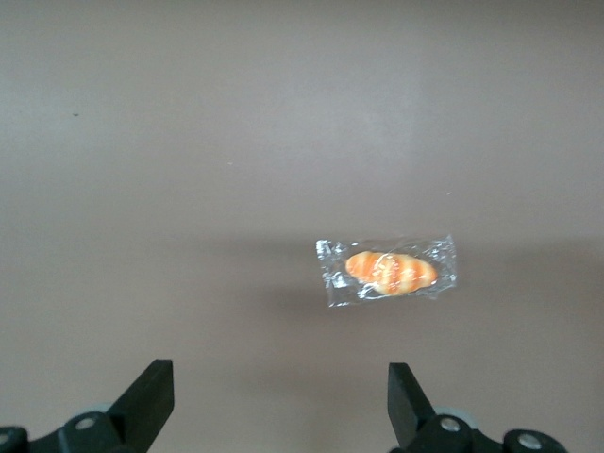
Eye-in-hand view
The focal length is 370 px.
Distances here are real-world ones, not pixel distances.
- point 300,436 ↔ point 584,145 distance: 62.3 centimetres
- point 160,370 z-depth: 13.8 centimetres
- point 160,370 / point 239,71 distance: 49.3 centimetres
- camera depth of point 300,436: 61.4 centimetres
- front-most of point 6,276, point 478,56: Point 478,56
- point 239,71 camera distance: 53.6 centimetres
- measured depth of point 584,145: 51.0 centimetres
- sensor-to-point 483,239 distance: 54.1 centimetres
